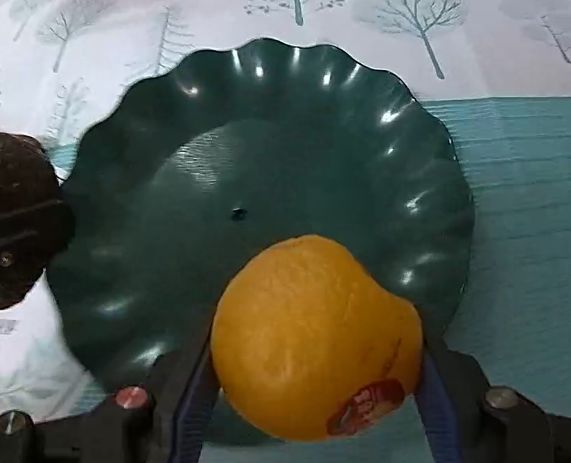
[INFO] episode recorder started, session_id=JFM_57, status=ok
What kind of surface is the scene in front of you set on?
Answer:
A tree-patterned white and teal cloth
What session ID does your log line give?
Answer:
JFM_57
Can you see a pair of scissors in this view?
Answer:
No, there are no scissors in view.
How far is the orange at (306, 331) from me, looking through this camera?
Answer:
8.8 cm
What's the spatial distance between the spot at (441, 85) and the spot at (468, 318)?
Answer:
15.7 cm
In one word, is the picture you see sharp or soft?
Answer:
Soft
